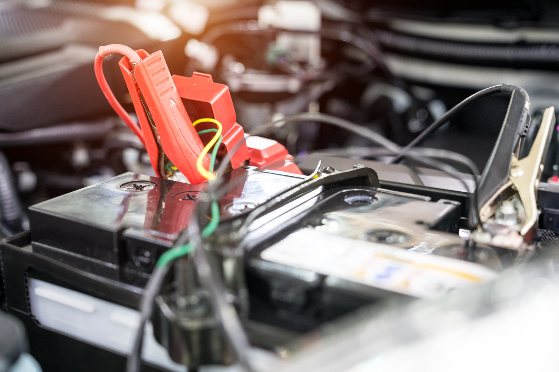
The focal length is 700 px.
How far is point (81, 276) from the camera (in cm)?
40.0
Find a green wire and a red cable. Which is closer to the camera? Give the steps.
Green wire: at (209, 228), depth ≈ 38.0 cm
Red cable: at (108, 88), depth ≈ 49.4 cm
Compare the depths: 38.0 < 49.4
Closer: green wire
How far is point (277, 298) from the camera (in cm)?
36.6
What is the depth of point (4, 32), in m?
0.725
